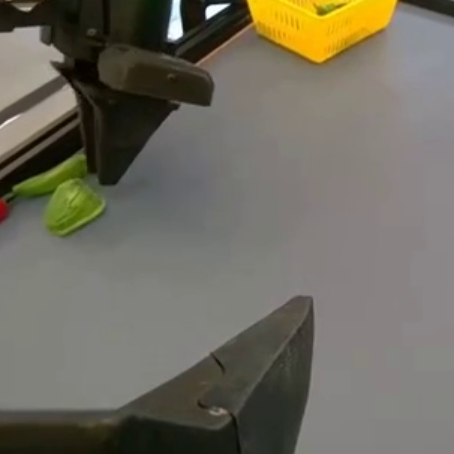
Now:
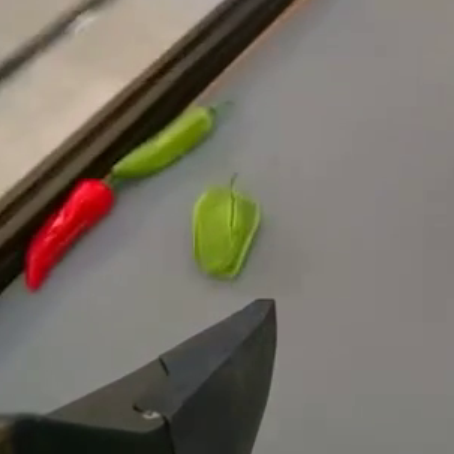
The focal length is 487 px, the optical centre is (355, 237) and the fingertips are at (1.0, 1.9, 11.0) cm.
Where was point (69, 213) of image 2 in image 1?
out of view
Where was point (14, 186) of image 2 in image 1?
out of view
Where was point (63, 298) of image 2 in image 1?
out of view
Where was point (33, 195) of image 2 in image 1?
out of view
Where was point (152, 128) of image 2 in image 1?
[43, 167]
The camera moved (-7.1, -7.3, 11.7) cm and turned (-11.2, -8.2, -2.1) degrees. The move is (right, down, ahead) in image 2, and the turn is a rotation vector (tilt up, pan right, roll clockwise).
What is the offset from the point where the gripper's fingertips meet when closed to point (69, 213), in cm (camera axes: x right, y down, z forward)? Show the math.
Match in image 1: out of view, so can't triangulate
Depth by eye ≈ 21.2 cm
Right of the camera ≈ -12.6 cm
Down from the camera ≈ -1.0 cm
Offset = (right, down, depth) - fingertips = (-12.6, -1.0, 21.2) - (1.0, 1.9, 11.0) = (-13.6, -2.9, 10.2) cm
If I closed now, would that point be between the fingertips? no
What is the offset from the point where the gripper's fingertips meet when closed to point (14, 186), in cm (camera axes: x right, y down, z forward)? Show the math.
Match in image 1: out of view, so can't triangulate
Depth by eye ≈ 21.4 cm
Right of the camera ≈ -15.2 cm
Down from the camera ≈ -2.3 cm
Offset = (right, down, depth) - fingertips = (-15.2, -2.3, 21.4) - (1.0, 1.9, 11.0) = (-16.2, -4.2, 10.4) cm
If I closed now, would that point be between the fingertips? no
